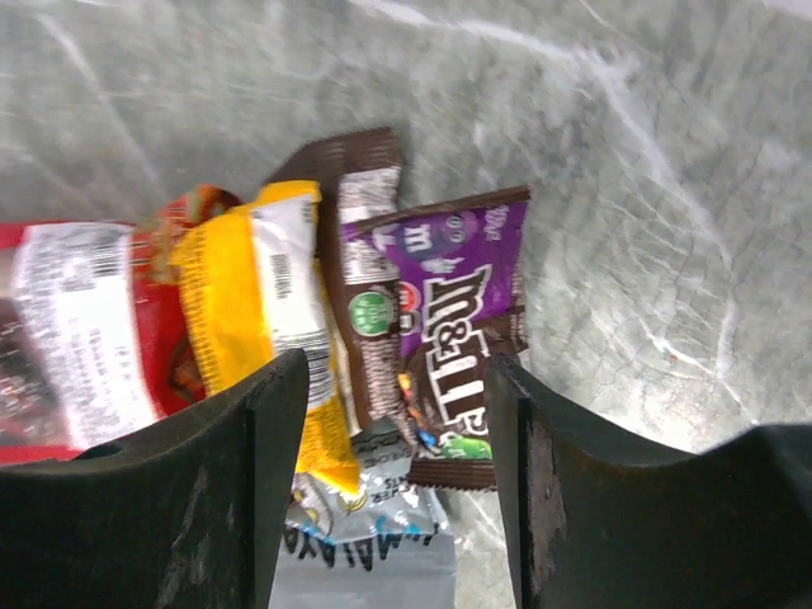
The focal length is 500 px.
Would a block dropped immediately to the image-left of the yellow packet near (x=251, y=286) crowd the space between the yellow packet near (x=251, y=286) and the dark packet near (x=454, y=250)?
no

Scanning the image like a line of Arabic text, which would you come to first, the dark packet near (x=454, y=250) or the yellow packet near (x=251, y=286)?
the dark packet

